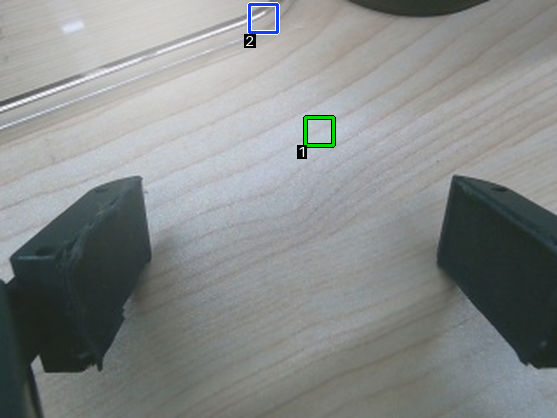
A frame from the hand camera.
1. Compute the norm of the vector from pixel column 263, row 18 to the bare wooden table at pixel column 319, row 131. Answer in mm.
50
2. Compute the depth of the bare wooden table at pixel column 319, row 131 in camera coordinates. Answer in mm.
123
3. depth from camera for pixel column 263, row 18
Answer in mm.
138
